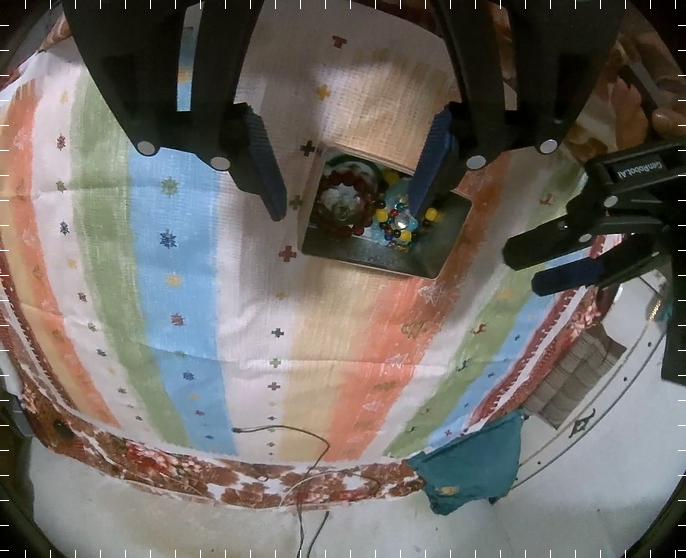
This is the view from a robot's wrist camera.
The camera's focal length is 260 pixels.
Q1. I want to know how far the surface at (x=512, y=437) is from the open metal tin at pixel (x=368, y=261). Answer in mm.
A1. Approx. 894 mm.

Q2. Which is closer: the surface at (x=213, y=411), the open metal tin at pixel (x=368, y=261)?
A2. The open metal tin at pixel (x=368, y=261).

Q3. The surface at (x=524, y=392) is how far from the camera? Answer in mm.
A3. Approx. 597 mm.

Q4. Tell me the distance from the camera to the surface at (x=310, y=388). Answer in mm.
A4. Approx. 402 mm.

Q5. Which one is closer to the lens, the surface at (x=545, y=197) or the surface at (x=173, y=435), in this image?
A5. The surface at (x=545, y=197).

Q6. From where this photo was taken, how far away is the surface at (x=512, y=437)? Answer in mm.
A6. Approx. 644 mm.

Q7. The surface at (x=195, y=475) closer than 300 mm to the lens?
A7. No.

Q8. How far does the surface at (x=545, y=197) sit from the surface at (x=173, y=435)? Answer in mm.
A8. Approx. 865 mm.

